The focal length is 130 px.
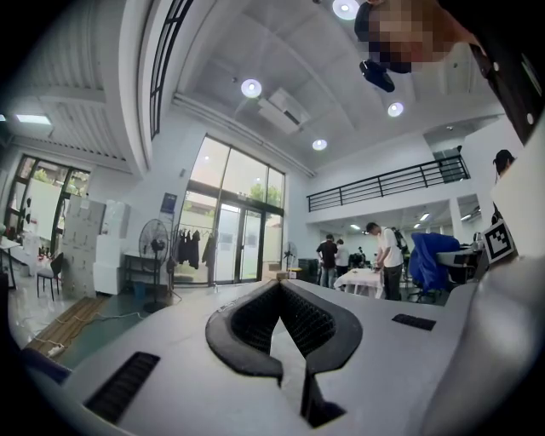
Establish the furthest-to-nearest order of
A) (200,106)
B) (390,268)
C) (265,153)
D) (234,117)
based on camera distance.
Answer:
(265,153)
(234,117)
(200,106)
(390,268)

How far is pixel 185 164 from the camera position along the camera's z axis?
8.819 ft

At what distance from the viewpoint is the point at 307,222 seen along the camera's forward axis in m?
5.507

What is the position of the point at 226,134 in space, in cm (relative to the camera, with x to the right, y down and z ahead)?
(-159.1, -262.3, 353.0)

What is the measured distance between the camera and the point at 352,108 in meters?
3.487

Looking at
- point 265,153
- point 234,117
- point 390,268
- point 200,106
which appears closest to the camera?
point 390,268

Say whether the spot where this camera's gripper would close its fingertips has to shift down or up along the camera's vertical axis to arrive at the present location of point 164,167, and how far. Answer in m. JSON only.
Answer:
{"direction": "up", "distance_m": 1.206}

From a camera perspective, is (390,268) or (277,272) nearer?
(390,268)

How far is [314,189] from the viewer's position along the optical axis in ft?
18.583

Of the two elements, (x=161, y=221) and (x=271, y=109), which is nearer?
(x=161, y=221)

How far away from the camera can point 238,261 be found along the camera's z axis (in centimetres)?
362.1

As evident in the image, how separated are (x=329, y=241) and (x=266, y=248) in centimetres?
203.2

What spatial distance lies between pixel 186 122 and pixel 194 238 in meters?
3.249

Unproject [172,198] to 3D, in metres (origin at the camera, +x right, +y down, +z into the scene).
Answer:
(-2.358, -0.402, 2.426)

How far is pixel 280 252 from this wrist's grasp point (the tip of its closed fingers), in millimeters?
4691

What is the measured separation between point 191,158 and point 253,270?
145.20 inches

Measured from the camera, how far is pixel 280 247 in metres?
4.669

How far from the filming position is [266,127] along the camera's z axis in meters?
4.374

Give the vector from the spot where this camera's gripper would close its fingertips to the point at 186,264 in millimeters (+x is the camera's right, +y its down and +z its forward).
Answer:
(-2233, 1118, 2555)

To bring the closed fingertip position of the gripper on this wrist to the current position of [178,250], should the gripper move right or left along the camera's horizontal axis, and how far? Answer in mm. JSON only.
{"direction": "left", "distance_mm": 2044}

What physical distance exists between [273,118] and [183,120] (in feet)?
8.808

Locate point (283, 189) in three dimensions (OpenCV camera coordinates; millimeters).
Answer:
(249, -1123, 5237)

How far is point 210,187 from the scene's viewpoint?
3.313 m

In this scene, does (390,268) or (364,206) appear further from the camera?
(364,206)

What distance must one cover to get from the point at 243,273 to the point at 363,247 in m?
5.458

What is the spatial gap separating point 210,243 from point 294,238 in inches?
115.75

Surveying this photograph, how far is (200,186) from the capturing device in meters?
3.112
